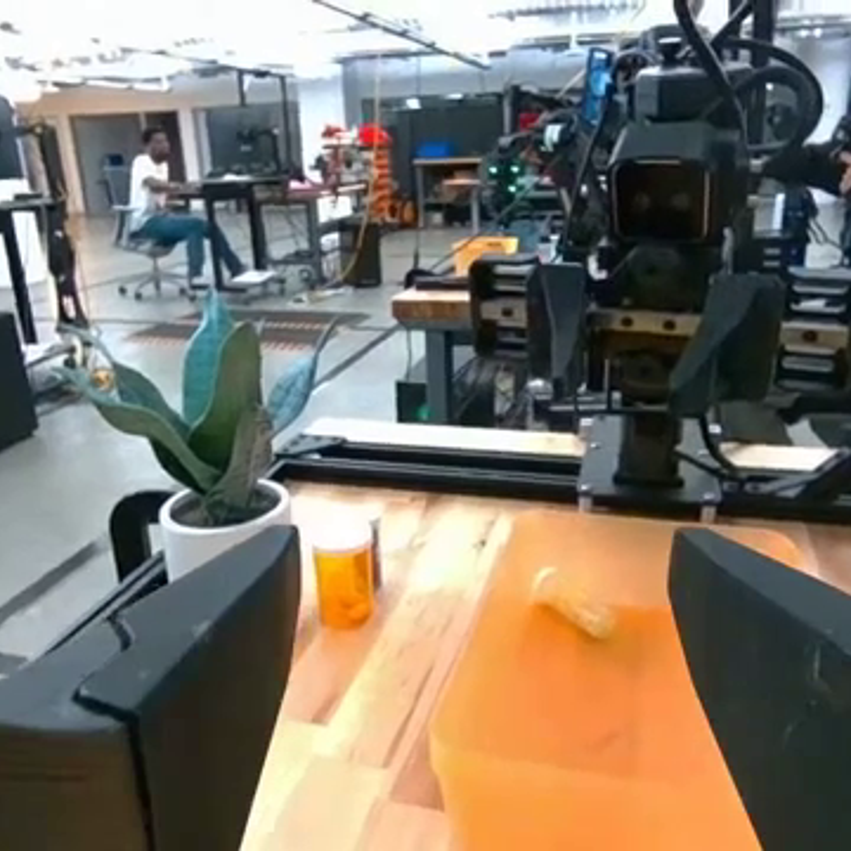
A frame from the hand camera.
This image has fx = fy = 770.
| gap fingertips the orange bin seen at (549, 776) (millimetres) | 272 |
